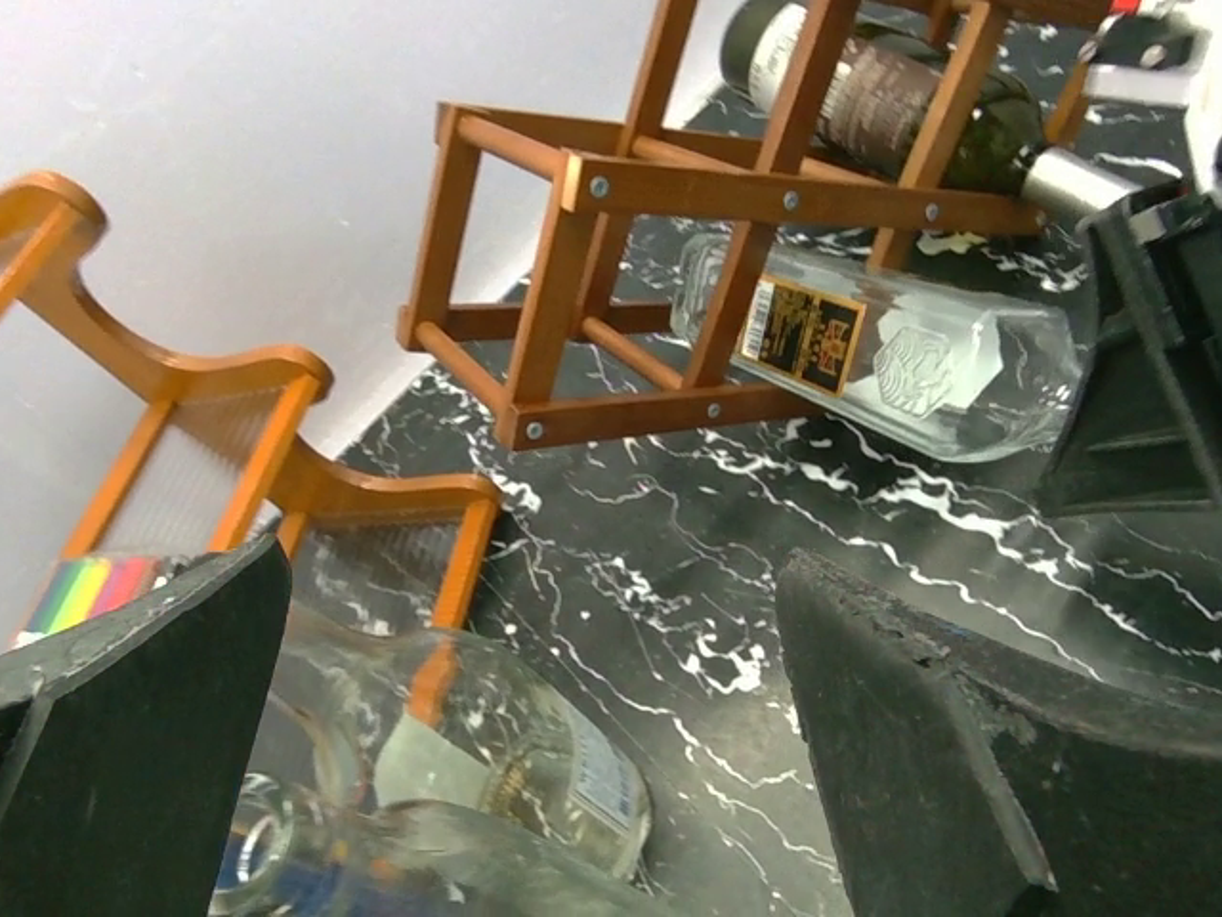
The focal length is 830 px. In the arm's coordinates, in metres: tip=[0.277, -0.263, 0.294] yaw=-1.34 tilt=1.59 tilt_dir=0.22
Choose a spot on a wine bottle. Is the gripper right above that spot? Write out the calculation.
Wine bottle: pixel (944, 363)
Where the gripper would land: (824, 903)
Gap right in the image: about 0.107 m
Gap up in the image: about 0.162 m
Image right, in the arm's axes = (cos(yaw), sin(yaw)) = (cos(-1.34), sin(-1.34)) = (0.229, -0.973)
Image up, in the arm's axes = (-sin(yaw), cos(yaw)) = (0.973, 0.229)
Move = gap right * image right + gap up * image up = 0.107 * (0.229, -0.973) + 0.162 * (0.973, 0.229) = (0.182, -0.067) m
New position = tip + move = (0.277, -0.263) + (0.182, -0.067) = (0.459, -0.330) m
Distance to move = sqrt(0.182^2 + (-0.067)^2) = 0.194 m
Lined up (within 0.02 m)? 0.194 >= 0.02, so no
